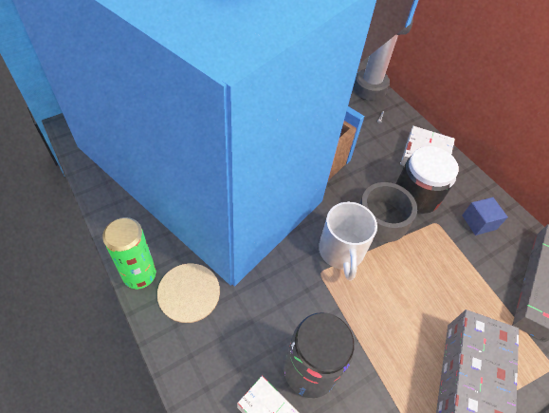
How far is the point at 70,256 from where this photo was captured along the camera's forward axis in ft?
4.740

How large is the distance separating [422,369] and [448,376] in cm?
4.3

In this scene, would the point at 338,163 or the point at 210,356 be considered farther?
the point at 338,163

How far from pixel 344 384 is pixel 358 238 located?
0.238 metres

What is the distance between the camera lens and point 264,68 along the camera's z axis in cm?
39.5

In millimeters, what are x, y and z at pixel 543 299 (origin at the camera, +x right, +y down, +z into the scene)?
(403, 139, 692)

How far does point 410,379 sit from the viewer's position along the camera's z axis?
0.651 metres

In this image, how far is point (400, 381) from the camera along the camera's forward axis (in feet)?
2.127

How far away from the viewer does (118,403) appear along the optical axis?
1214mm

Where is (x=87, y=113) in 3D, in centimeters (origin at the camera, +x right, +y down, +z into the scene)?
(-29.1, -14.5, 67.4)

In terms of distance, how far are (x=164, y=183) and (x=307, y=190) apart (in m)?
0.225

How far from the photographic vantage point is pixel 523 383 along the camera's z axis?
660mm

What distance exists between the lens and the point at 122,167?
0.723 metres

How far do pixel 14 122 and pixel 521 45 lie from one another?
177.6 centimetres

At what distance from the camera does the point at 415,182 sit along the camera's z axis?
75.6 centimetres
